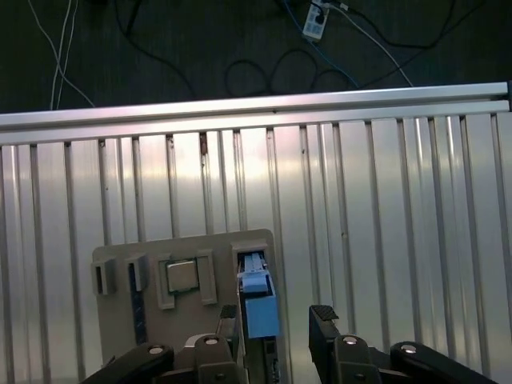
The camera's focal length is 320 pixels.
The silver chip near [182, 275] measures 0.032 m across.
